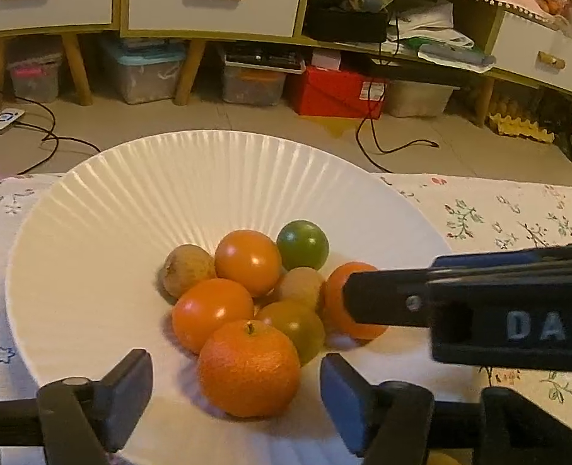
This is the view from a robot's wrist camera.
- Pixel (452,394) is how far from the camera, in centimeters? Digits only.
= 16.9
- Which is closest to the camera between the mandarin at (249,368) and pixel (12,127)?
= mandarin at (249,368)
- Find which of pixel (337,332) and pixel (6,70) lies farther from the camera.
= pixel (6,70)
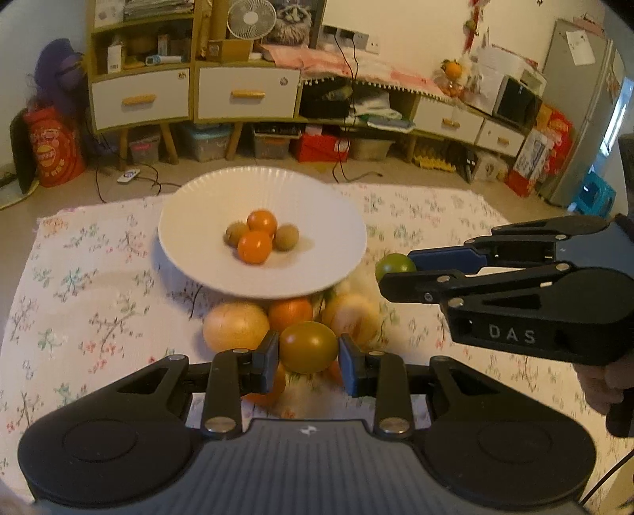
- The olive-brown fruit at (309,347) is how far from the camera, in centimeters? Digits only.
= 14.0
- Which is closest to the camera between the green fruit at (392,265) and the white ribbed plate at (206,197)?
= green fruit
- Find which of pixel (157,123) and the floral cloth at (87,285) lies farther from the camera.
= pixel (157,123)
